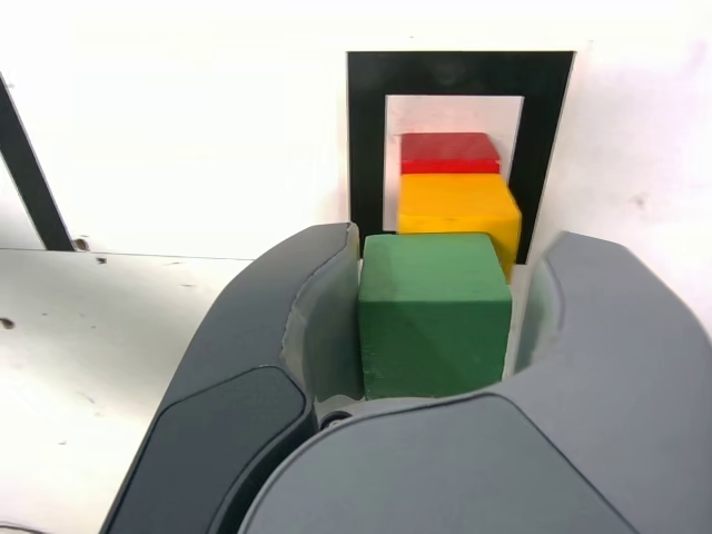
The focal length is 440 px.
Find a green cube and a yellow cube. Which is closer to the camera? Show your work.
Green cube: pixel (435, 312), depth ≈ 11.4 cm
Yellow cube: pixel (458, 213), depth ≈ 14.3 cm
Compare the depths: 11.4 < 14.3
Closer: green cube
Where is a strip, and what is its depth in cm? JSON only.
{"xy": [28, 168], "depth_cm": 23.7}
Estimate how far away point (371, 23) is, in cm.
18.5
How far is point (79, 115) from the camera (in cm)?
21.8
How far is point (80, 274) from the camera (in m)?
0.274
